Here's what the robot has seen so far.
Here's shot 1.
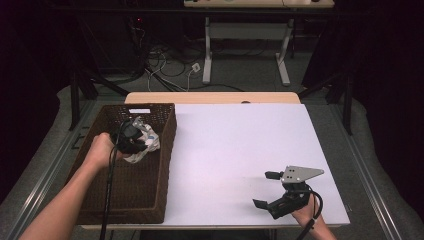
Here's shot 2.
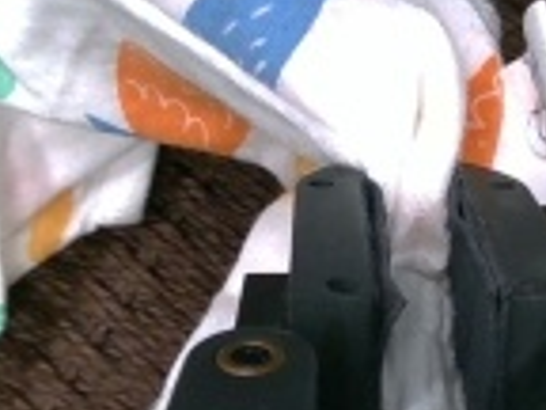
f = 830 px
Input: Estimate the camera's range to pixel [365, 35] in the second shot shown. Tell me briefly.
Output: Looks like 13.4 cm.
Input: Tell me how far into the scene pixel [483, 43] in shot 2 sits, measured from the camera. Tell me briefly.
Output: About 14.6 cm.
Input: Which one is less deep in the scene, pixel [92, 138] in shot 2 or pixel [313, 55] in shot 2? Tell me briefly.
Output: Should be pixel [313, 55] in shot 2.
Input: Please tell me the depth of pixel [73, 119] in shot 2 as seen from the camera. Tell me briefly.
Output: Maybe 18.5 cm.
